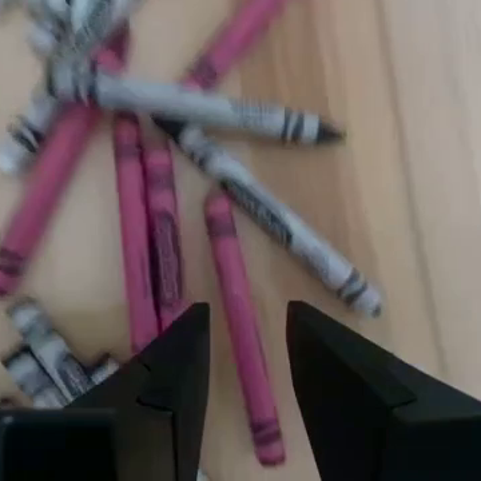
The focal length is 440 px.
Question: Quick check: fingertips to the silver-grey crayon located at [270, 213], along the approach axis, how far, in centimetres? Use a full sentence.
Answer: In the pointing direction, the distance still to close between the jaws and the silver-grey crayon located at [270, 213] is 2.9 cm.

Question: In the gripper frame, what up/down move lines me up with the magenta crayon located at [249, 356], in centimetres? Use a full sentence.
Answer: The gripper's vertical error to the magenta crayon located at [249, 356], expressed in its own frame, is 2.0 cm down.

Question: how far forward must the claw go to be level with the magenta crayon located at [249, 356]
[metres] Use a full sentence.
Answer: The forward offset of the magenta crayon located at [249, 356] from the gripper's fingertips along the tool axis is 0.012 m.

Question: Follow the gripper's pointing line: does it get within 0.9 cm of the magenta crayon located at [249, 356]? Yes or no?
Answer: No.

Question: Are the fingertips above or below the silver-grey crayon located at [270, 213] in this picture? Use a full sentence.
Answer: In the picture, the fingertips are below the silver-grey crayon located at [270, 213].

